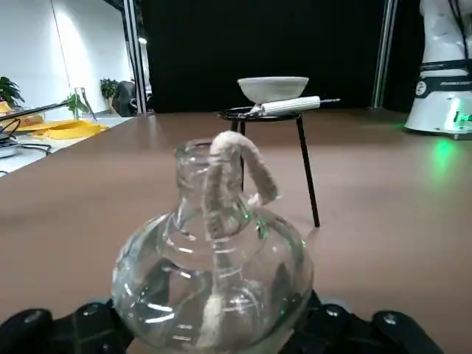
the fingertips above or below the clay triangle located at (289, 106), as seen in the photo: below
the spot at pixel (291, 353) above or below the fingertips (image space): below
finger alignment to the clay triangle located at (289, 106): right 5.3 centimeters, then up 10.4 centimeters
